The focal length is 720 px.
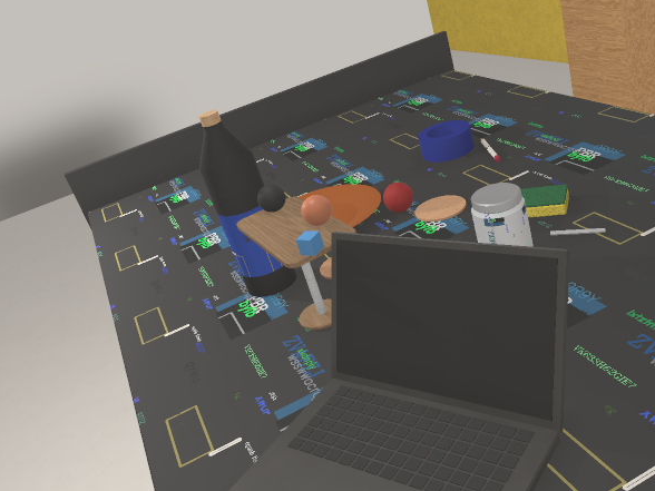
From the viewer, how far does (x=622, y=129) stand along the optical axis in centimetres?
139.1

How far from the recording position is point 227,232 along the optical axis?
3.840 ft

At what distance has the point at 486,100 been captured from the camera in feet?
5.85

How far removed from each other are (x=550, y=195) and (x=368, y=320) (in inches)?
18.43

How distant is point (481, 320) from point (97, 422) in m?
2.21

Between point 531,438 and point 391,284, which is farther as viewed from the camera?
point 391,284

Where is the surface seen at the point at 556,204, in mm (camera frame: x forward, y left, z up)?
(1153, -375, 67)

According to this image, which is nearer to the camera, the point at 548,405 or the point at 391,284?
the point at 548,405

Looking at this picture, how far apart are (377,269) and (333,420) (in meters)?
0.19

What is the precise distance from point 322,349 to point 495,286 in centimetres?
33.2

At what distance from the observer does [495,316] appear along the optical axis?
772 mm

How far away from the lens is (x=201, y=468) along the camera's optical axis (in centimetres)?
87.4

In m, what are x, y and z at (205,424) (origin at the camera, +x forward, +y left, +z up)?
(0.947, 0.159, -0.235)

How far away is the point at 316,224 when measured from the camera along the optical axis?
0.99 m

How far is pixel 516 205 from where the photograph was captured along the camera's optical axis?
973mm

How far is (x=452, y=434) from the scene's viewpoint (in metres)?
0.78
